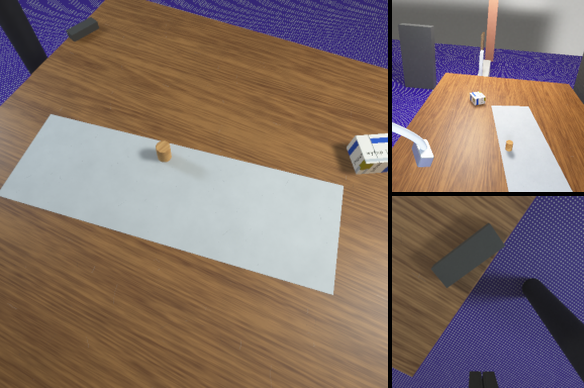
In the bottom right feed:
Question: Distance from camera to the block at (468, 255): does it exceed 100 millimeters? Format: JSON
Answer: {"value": true}

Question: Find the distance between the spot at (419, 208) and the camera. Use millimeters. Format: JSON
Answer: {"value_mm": 232}

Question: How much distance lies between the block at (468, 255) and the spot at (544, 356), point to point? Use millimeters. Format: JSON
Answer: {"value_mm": 1042}

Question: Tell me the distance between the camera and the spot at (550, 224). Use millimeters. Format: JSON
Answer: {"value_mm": 931}

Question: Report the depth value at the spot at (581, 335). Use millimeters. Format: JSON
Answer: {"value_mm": 567}

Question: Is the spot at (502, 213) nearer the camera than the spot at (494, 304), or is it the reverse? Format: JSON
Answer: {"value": "spot at (502, 213)"}

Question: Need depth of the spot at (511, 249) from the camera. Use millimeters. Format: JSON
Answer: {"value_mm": 952}

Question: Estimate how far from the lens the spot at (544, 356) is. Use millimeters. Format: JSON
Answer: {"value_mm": 1162}

